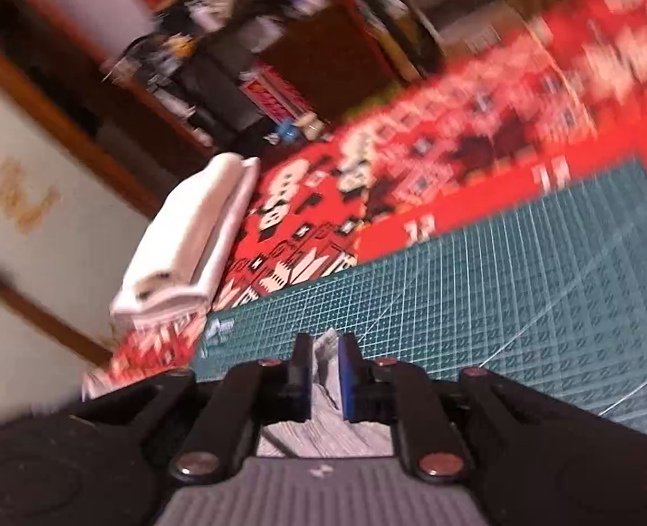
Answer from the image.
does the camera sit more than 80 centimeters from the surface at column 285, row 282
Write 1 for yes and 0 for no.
0
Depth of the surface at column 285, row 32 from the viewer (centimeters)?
180.4 centimeters
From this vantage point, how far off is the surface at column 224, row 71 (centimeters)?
247.1 centimeters
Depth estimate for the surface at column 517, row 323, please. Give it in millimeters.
230 millimeters
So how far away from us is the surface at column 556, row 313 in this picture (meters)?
0.214 meters
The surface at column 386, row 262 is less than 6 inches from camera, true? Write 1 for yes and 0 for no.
0
